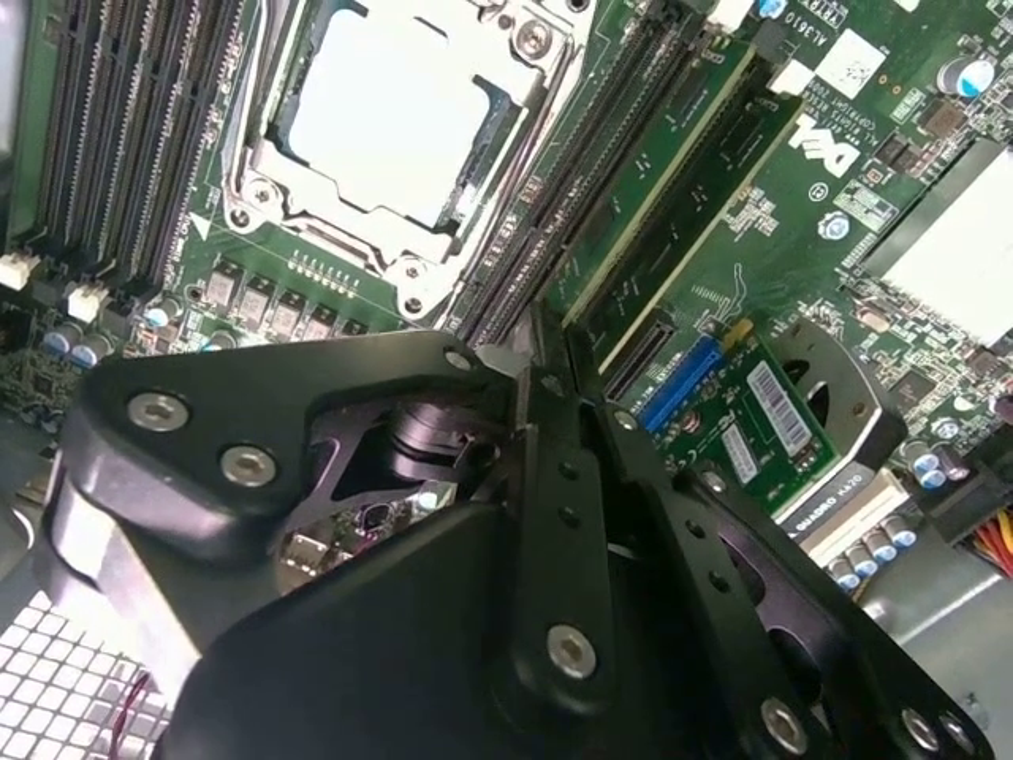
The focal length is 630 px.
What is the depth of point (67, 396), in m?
0.221
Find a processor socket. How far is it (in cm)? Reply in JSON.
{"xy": [409, 117], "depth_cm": 15.9}
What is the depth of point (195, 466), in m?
0.068
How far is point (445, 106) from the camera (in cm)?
15.8
